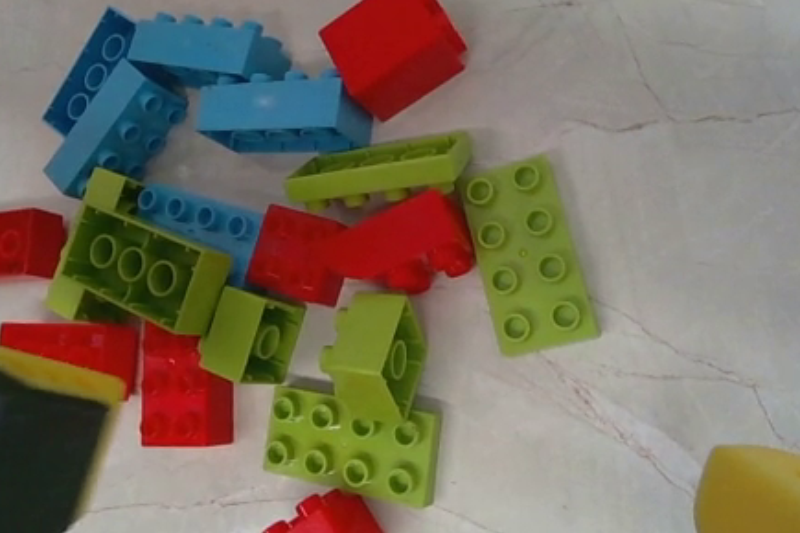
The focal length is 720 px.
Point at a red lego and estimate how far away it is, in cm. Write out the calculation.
Pixel: (396, 46)
Edge pixels: (345, 80), (446, 13)
Size in pixels = sqrt((446 - 345)^2 + (80 - 13)^2) = 121 px
Actual size ≈ 4.3 cm
Depth = focal length * actual size / size in pixels = 720 * 4.3 / 121 = 25.6 cm
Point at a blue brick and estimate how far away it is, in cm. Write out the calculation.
Pixel: (122, 129)
Edge pixels: (76, 195), (156, 83)
Size in pixels = sqrt((156 - 76)^2 + (195 - 83)^2) = 138 px
Actual size ≈ 6.0 cm
Depth = focal length * actual size / size in pixels = 720 * 6.0 / 138 = 31.3 cm
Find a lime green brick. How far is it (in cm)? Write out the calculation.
Pixel: (539, 304)
Edge pixels: (499, 170), (552, 346)
Size in pixels = sqrt((552 - 499)^2 + (346 - 170)^2) = 184 px
Actual size ≈ 6.2 cm
Depth = focal length * actual size / size in pixels = 720 * 6.2 / 184 = 24.3 cm
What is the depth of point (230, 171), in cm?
31.7
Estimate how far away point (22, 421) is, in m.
0.159
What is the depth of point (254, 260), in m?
0.275
